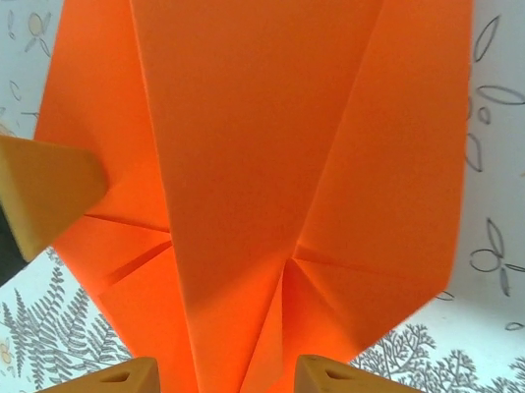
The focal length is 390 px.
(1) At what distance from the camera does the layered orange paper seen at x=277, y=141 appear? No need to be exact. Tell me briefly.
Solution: The layered orange paper seen at x=277, y=141 sits about 99 mm away.
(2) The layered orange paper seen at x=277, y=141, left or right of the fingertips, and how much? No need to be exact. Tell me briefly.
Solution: 13 mm right, roughly.
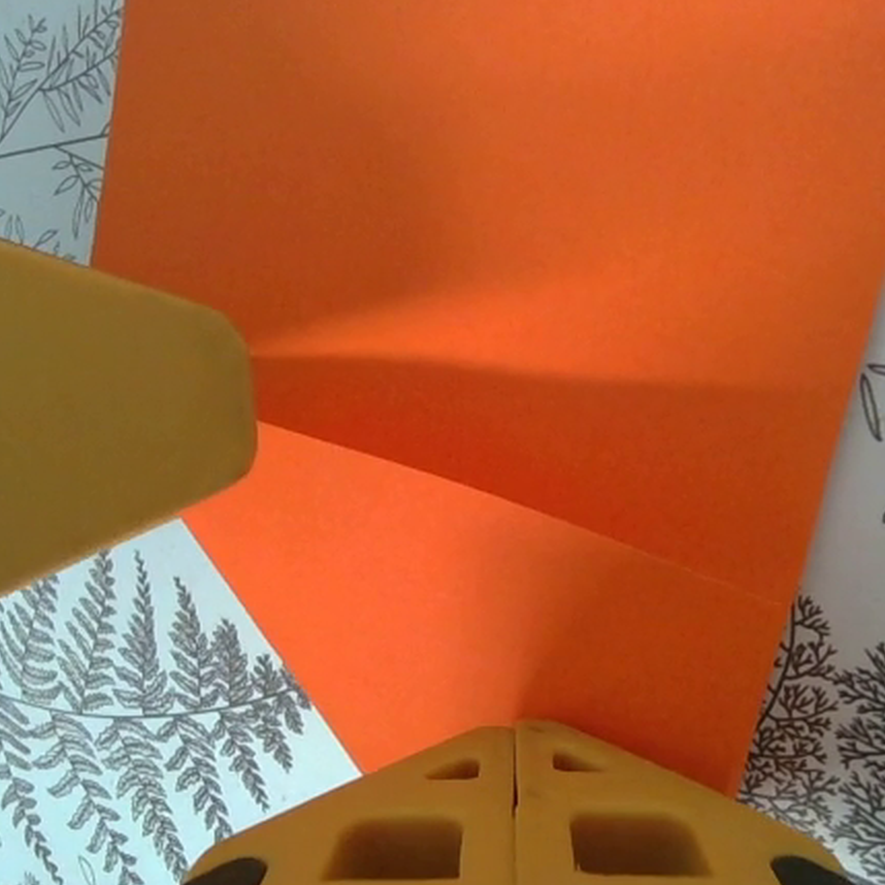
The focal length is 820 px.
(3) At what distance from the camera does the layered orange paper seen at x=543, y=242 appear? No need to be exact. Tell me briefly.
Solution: The layered orange paper seen at x=543, y=242 sits about 107 mm away.
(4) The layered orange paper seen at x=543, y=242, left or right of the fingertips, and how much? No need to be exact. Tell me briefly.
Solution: 4 mm right, roughly.
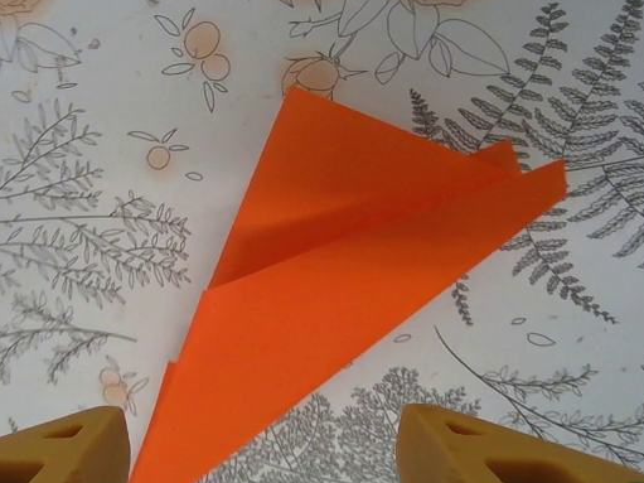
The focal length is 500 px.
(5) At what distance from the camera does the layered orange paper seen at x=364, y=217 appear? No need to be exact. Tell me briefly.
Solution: The layered orange paper seen at x=364, y=217 sits about 160 mm away.
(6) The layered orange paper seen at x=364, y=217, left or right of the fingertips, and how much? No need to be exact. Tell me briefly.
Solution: 33 mm right, roughly.
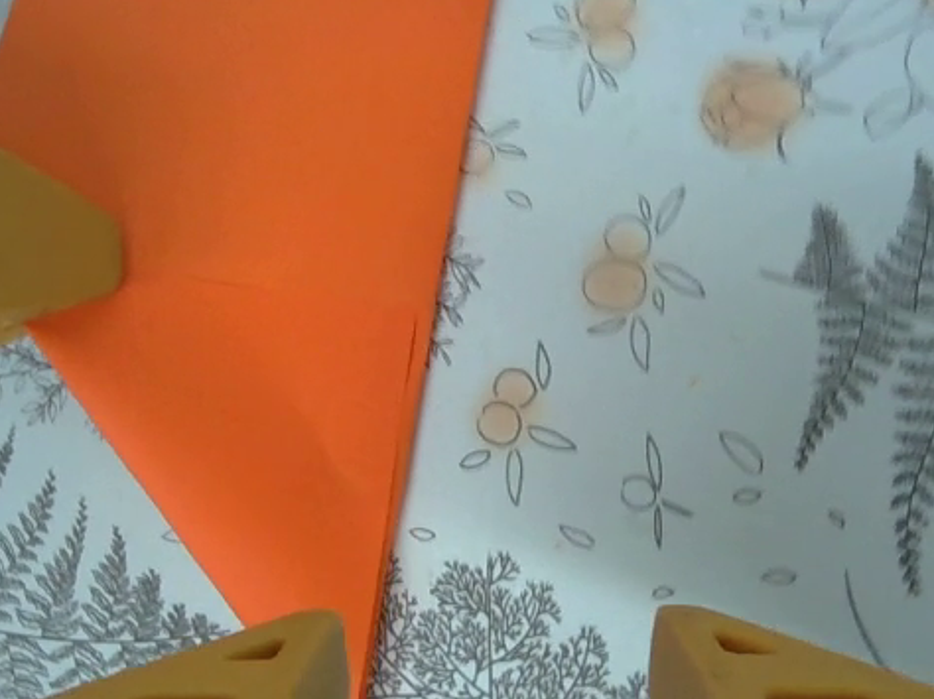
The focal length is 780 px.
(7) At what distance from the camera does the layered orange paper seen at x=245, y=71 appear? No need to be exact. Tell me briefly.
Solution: The layered orange paper seen at x=245, y=71 sits about 174 mm away.
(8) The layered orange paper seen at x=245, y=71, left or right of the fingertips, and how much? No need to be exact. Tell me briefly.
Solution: 57 mm left, roughly.
